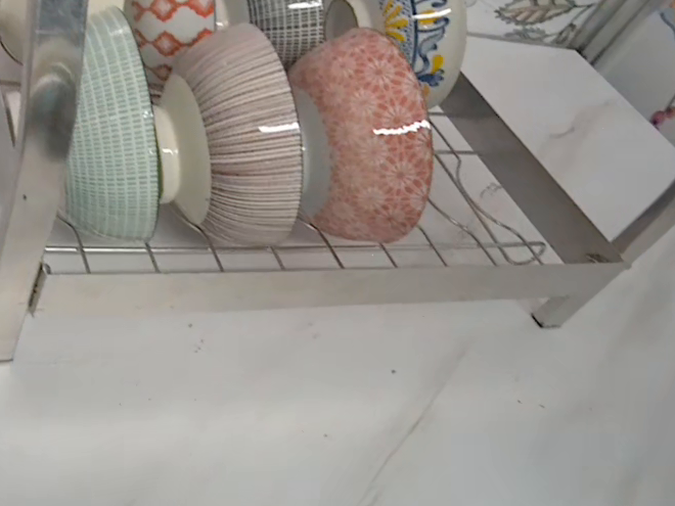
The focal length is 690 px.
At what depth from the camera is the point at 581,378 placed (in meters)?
0.529

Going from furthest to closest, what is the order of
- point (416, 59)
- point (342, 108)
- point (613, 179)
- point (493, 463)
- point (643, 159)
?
1. point (643, 159)
2. point (613, 179)
3. point (416, 59)
4. point (493, 463)
5. point (342, 108)

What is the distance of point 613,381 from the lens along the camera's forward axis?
54.4 cm

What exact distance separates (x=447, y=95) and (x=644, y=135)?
1.213 ft

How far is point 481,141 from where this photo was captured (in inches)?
22.41

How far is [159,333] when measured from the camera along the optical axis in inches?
14.67

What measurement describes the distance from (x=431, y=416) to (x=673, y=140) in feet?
2.026

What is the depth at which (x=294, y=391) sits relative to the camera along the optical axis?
0.397m

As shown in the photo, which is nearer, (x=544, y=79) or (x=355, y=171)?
(x=355, y=171)

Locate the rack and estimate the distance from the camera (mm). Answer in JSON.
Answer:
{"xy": [33, 115], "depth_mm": 221}

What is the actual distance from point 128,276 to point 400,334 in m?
0.216

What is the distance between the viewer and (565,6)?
3.096 ft

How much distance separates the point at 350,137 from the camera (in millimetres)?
375

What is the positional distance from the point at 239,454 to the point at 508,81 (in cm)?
55.0

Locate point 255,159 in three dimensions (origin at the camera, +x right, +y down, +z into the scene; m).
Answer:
(-0.040, -0.041, 0.334)

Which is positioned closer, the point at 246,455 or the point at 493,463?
the point at 246,455

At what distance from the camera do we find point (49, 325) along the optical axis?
0.336 meters

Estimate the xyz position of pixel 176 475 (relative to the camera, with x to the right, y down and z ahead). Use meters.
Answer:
(-0.076, 0.099, 0.327)
